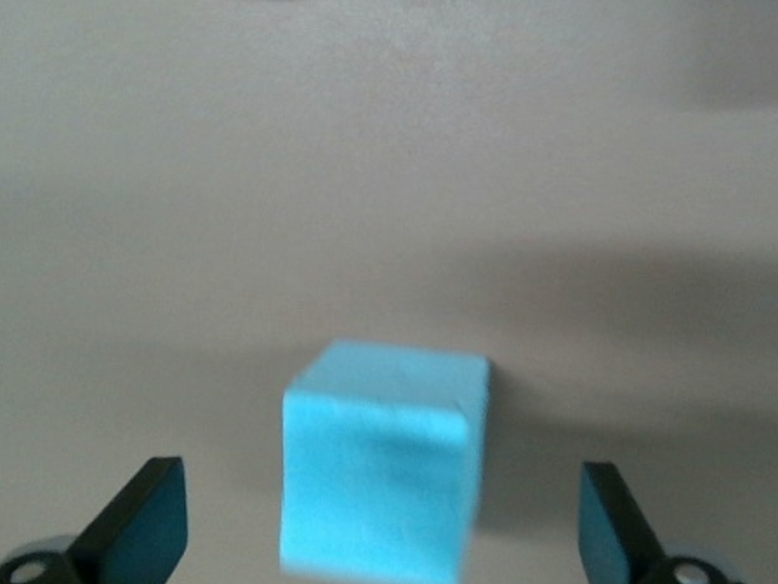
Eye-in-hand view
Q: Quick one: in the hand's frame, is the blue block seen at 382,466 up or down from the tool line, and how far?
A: 2.1cm down
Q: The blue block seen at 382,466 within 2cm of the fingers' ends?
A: Nope
